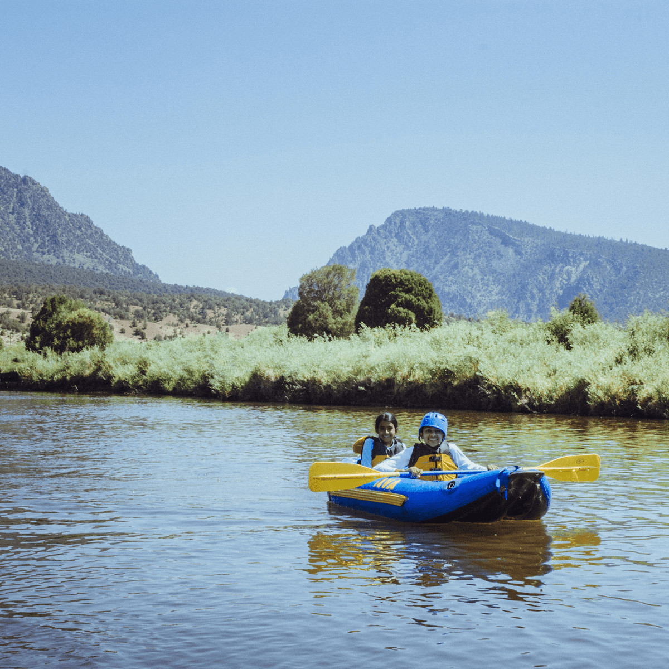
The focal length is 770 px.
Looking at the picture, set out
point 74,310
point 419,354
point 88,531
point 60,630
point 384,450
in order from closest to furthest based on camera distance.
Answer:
point 60,630
point 88,531
point 384,450
point 419,354
point 74,310

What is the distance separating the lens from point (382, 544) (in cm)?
771

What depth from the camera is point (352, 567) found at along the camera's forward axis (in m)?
6.89

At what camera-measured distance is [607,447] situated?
14.0 meters

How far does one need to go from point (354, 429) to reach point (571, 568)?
1100 centimetres

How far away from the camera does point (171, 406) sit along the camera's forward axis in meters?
25.7

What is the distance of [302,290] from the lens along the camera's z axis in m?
40.5

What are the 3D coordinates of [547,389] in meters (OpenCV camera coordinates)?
(5.81, 1.50, 21.00)

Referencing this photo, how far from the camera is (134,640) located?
496 cm

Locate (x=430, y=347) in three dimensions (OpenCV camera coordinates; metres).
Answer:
(3.18, 0.42, 25.66)

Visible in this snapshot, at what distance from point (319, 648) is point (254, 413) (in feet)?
58.8

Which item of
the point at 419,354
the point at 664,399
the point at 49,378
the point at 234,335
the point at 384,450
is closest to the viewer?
the point at 384,450

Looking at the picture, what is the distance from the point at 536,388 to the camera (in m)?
21.2

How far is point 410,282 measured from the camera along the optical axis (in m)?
34.0

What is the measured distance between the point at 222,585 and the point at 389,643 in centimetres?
177

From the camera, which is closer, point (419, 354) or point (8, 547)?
point (8, 547)

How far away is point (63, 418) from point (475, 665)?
18661 mm

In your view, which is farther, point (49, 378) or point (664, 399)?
point (49, 378)

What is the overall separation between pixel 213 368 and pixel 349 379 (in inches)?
292

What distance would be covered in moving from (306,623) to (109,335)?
40.6 m

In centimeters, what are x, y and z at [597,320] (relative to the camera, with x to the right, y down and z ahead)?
(1010, -52, 2962)

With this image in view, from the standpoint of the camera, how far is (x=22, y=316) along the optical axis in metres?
74.1

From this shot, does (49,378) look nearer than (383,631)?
No
